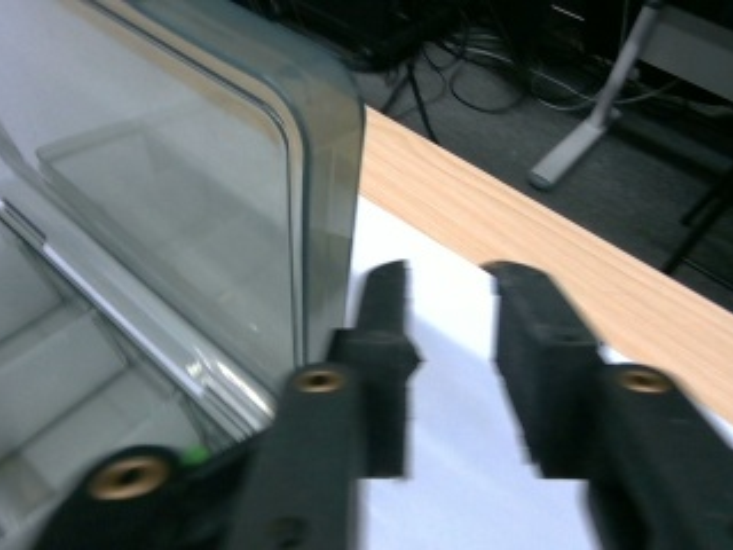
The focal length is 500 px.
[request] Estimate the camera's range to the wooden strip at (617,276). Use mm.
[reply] 303 mm
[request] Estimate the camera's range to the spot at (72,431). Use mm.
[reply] 203 mm
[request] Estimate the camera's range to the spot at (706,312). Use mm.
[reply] 289 mm
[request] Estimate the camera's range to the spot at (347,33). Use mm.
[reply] 1524 mm
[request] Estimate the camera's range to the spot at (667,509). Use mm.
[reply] 47 mm
